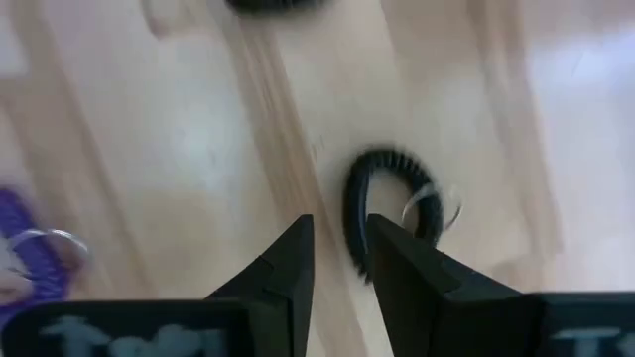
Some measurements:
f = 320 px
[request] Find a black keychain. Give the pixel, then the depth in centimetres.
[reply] (382, 199), 13.3 cm
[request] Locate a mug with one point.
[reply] I can't answer that: there isn't a mug in the photo.
